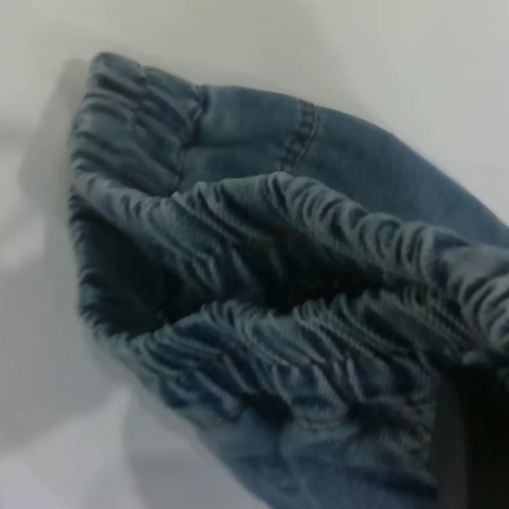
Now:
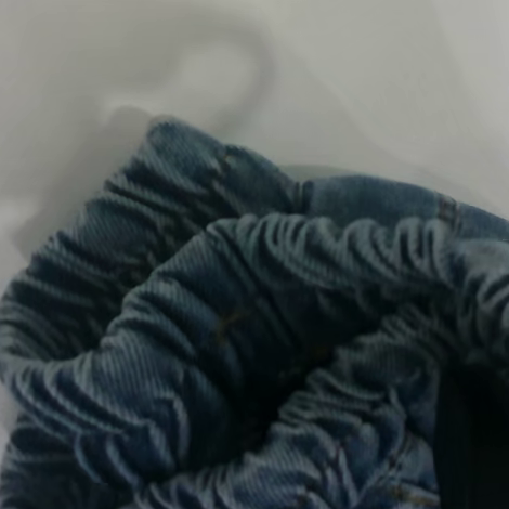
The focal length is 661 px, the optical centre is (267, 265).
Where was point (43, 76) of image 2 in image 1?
[4, 49]
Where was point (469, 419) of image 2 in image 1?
on the gripper
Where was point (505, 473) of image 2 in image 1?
on the gripper
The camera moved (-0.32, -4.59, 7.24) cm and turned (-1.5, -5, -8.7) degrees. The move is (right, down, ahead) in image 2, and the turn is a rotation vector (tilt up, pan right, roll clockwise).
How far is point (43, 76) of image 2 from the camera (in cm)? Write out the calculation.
Same point in image 1: (4, 49)
Lens distortion: small
With the camera's turn undone = (4, 49) rotated by (1.5, 5, 8.7) degrees = (102, 4)
Disparity in y = 4 − 76 = -72 px
Pixels from centre = 4 − 265 = -261 px
Depth = (focal length × move down − pixels from centre × move ahead) / disparity = (661 × (-4.59) − (-261) × 7.24) / (-72) = (-3033.99 − (-1889.64)) / (-72) = -1144.35 / (-72) = 15.9 cm
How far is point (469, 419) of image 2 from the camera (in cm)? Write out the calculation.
Same point in image 1: it moves with the camera, so can't triangulate
Depth ≈ 10.6 cm
